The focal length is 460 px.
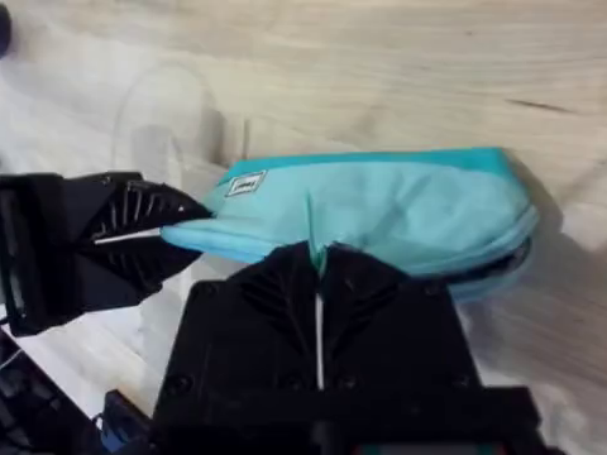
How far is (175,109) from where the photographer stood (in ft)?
1.421

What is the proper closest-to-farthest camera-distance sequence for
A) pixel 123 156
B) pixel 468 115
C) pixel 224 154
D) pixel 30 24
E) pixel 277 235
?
pixel 277 235
pixel 468 115
pixel 224 154
pixel 123 156
pixel 30 24

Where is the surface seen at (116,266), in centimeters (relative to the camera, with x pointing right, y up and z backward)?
(-12.0, -2.5, -30.1)

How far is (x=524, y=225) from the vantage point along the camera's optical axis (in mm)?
212

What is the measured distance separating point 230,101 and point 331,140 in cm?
10.9

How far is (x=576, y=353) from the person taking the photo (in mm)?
245

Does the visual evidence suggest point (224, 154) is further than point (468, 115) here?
Yes

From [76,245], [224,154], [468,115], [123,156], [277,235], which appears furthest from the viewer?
[123,156]

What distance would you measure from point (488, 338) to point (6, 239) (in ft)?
0.966

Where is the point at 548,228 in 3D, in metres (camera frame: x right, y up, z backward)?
(0.133, 0.000, -0.248)

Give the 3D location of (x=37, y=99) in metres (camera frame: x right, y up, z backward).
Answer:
(-0.343, 0.166, -0.603)

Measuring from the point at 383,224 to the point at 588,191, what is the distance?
0.109m

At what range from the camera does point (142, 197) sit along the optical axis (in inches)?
11.77

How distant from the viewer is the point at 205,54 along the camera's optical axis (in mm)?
402

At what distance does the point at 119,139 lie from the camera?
0.494 m

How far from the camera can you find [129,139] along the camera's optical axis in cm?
48.2

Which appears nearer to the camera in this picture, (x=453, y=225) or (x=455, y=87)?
(x=453, y=225)

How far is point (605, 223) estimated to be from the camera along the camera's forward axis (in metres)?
0.231

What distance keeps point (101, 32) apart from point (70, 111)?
109 mm

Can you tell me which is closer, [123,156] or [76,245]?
[76,245]

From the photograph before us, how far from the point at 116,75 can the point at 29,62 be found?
208 mm

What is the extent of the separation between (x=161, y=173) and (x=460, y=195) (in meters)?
0.319

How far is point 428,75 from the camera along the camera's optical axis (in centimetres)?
28.1
